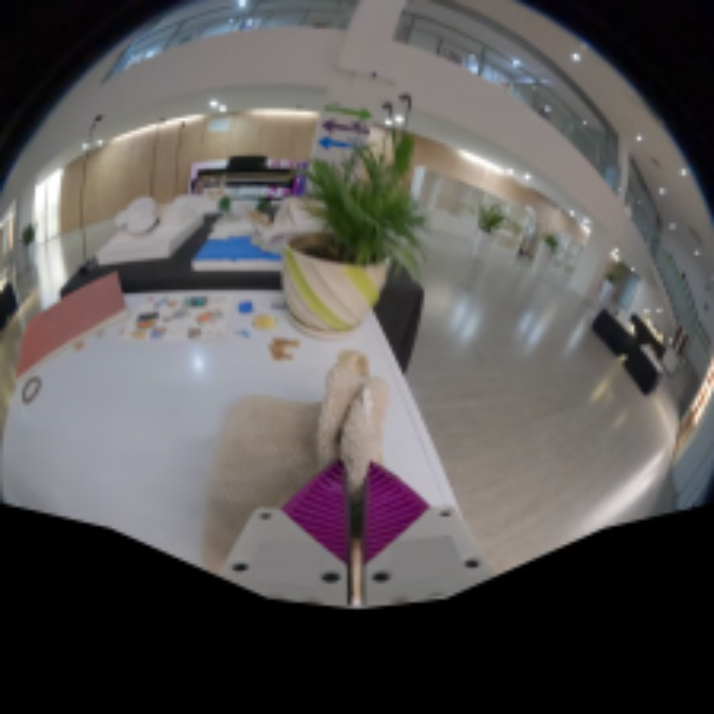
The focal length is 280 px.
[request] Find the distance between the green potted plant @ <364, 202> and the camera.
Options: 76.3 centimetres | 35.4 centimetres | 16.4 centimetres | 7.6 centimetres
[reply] 35.4 centimetres
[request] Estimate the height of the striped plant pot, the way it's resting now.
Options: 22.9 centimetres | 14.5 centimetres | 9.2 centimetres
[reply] 14.5 centimetres
